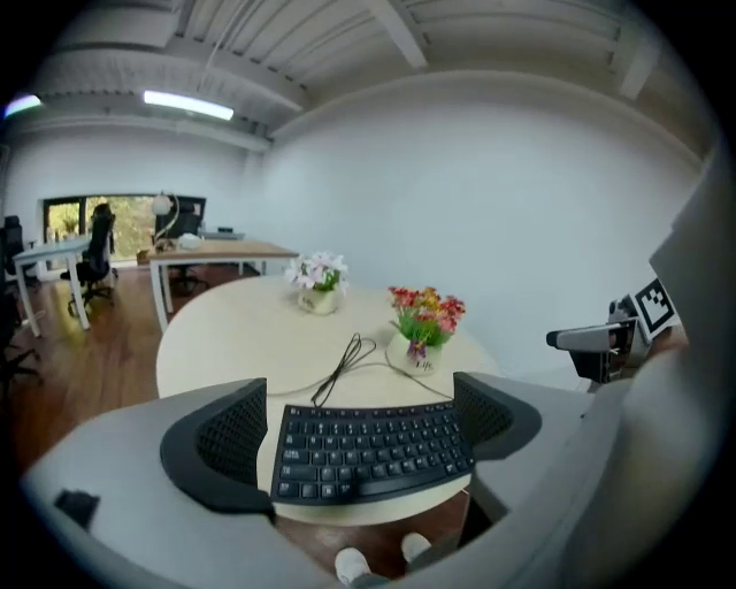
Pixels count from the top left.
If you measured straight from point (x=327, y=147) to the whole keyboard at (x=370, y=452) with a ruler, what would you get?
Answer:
8.3 feet
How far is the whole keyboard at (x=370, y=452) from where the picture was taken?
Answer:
0.6 feet
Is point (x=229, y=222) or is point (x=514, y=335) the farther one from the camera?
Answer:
Point (x=229, y=222)
